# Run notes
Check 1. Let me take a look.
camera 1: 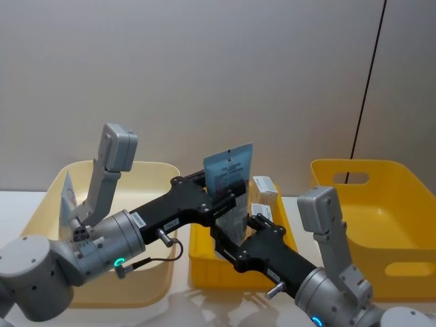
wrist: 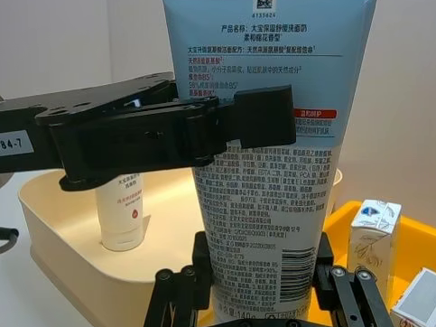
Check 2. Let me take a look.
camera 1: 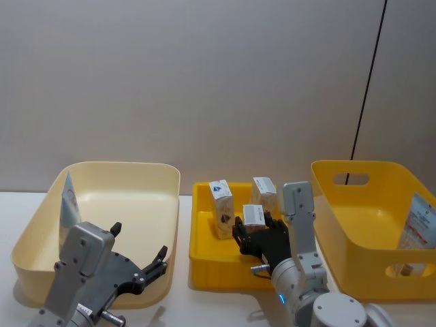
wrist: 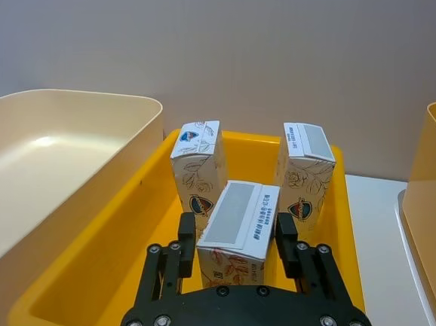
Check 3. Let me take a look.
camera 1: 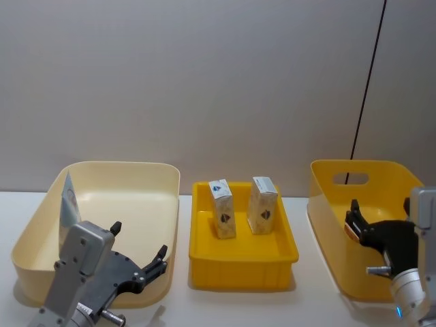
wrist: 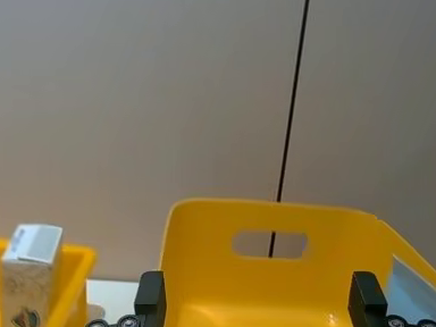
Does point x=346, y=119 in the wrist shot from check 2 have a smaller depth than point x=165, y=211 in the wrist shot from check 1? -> yes
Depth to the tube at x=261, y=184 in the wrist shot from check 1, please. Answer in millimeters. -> 142 millimeters
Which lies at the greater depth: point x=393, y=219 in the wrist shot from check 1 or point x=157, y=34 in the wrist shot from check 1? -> point x=157, y=34 in the wrist shot from check 1
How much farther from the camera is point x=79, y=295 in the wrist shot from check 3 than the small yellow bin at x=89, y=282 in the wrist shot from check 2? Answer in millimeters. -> 142 millimeters
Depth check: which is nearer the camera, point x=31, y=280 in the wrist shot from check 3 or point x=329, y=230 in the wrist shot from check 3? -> point x=31, y=280 in the wrist shot from check 3
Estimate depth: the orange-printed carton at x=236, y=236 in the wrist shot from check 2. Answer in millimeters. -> 152 millimeters
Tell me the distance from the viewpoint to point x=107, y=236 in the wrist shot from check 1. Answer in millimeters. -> 412 millimeters
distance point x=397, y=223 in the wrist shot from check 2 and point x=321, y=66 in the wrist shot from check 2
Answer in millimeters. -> 187 millimeters
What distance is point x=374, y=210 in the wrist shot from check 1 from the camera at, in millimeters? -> 312 millimeters
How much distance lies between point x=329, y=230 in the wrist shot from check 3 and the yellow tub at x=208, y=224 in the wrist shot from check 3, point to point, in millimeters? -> 120 millimeters
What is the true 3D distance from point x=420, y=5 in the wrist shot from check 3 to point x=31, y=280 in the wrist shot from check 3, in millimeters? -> 408 millimeters
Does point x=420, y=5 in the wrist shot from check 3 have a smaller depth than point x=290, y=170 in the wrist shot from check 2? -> no
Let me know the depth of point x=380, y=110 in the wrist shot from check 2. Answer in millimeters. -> 333 millimeters
